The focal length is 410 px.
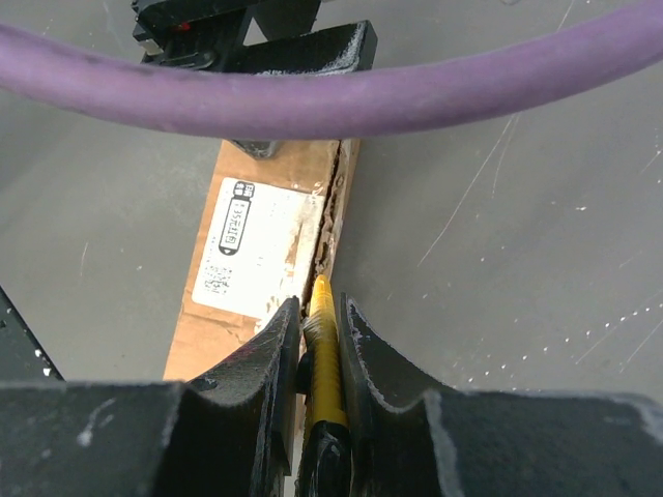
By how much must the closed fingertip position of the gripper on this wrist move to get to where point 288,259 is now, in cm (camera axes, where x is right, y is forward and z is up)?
(-2.0, 7.9, 1.6)

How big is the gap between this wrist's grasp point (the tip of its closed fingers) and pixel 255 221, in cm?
10.0

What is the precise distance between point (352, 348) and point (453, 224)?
21.8 cm

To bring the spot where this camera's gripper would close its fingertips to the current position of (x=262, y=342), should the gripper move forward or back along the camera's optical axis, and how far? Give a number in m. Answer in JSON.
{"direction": "back", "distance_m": 0.049}

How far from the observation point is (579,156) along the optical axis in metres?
0.290

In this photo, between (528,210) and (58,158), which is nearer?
(528,210)

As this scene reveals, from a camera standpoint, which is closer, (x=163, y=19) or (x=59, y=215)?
(x=163, y=19)

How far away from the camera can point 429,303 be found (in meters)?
0.289

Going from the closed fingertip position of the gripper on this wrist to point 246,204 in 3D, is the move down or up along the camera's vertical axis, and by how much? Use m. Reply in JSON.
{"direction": "up", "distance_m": 0.048}

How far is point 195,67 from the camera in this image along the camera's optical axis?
155mm

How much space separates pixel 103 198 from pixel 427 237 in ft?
0.859

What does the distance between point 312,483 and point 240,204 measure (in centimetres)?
17.7

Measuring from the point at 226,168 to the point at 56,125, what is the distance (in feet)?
0.698

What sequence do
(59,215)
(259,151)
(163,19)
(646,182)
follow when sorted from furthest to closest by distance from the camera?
(59,215)
(646,182)
(259,151)
(163,19)

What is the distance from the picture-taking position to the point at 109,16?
354 mm

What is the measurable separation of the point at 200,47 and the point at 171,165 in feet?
0.613

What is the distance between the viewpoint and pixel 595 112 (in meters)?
0.293

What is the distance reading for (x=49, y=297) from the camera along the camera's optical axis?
12.79 inches

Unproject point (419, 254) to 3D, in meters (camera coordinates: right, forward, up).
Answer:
(0.063, 0.294, -0.002)

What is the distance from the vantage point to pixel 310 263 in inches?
8.96

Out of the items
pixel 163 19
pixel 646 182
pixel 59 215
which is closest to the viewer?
pixel 163 19

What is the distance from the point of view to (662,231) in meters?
0.276

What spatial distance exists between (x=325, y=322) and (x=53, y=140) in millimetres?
340

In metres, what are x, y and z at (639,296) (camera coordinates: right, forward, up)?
(0.209, 0.273, -0.030)

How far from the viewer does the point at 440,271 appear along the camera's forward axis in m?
0.291

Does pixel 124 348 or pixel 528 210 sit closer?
pixel 528 210

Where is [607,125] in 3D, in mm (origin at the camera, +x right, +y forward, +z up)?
(200, 290, 91)
